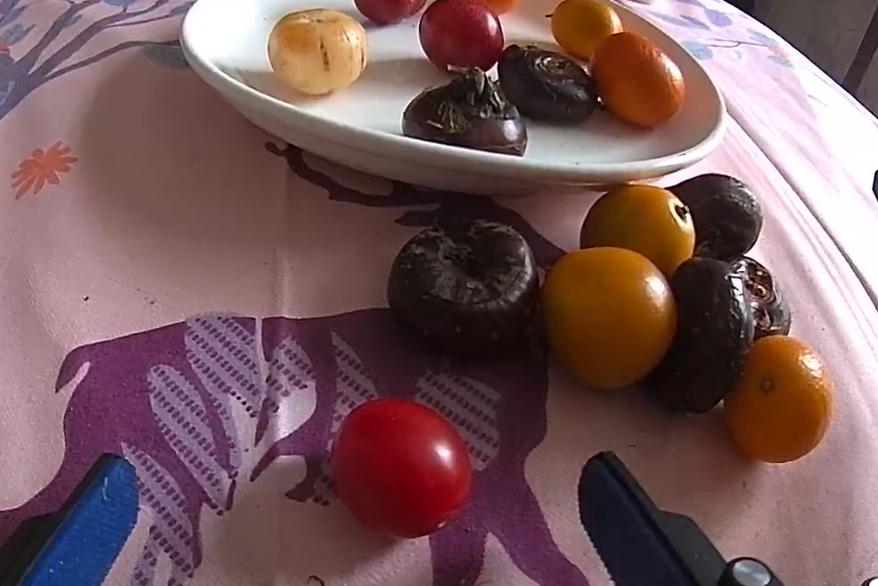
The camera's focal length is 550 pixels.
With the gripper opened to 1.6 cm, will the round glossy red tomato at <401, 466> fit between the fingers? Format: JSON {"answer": false}
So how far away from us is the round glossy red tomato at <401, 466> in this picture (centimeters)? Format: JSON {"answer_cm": 10.5}
